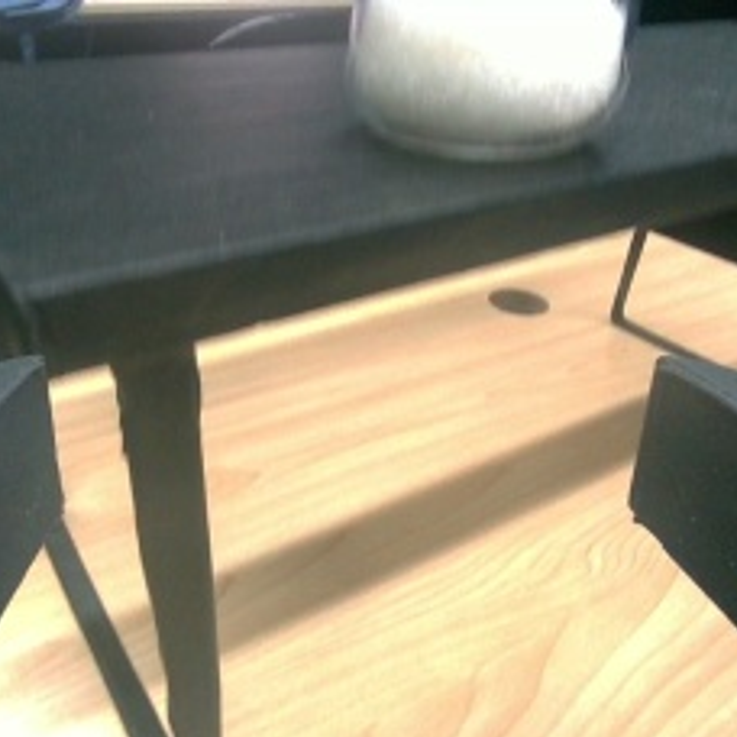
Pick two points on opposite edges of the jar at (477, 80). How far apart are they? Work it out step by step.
Actual span ~ 6.1 cm
Opposite edges: (350, 80), (625, 80)
Span in the image = 625 - 350 = 275 px
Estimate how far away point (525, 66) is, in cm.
13.6
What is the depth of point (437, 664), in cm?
27.7
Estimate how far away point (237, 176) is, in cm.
14.6
